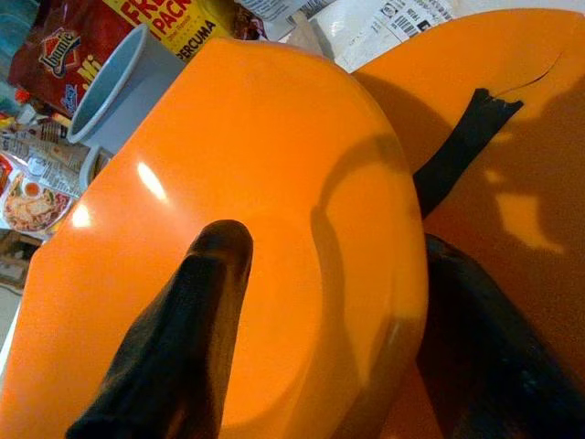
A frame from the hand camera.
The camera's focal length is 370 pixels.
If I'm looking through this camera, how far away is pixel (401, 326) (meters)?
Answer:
Depth: 0.065 meters.
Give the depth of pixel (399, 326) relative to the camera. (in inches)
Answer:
Estimated at 2.5 inches.
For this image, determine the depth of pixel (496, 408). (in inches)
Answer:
2.4 inches from the camera.
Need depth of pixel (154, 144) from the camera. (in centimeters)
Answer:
Estimated at 19.3 centimeters.
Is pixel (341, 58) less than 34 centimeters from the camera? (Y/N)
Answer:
Y
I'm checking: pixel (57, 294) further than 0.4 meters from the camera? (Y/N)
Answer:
N
